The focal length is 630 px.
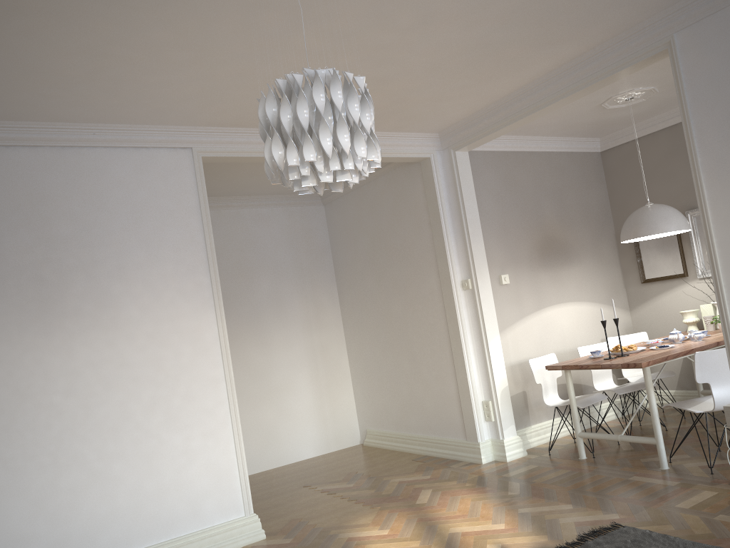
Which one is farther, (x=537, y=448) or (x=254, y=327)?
(x=254, y=327)

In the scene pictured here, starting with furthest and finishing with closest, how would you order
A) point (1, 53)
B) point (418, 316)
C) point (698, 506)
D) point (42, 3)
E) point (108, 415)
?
point (418, 316)
point (108, 415)
point (698, 506)
point (1, 53)
point (42, 3)

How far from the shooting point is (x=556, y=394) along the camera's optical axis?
17.7 ft

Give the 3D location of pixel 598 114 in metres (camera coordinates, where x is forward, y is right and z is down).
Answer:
(5.57, 2.06, -1.49)

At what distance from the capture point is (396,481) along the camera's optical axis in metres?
5.11

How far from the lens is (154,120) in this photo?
4.02 metres

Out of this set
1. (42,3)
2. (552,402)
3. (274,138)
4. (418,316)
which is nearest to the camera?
(274,138)

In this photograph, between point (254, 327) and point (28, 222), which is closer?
point (28, 222)

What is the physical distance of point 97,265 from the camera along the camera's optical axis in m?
3.91

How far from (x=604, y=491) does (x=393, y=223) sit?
300 centimetres

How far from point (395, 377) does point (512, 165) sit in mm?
2324

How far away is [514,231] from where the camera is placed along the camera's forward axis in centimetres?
581

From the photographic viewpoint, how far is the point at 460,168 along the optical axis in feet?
17.6

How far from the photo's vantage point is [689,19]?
3.55 metres

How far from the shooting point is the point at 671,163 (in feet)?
19.6

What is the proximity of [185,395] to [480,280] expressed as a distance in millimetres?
2572

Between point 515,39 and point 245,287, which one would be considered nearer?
point 515,39

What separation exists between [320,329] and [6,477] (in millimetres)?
3719

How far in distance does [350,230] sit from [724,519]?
4331 millimetres

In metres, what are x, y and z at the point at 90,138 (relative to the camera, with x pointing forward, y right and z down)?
(3.95, -1.72, -0.91)

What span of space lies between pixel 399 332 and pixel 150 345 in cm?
269

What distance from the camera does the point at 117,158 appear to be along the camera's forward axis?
160 inches

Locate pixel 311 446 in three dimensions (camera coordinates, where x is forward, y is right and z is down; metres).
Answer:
(6.63, -0.56, 1.70)
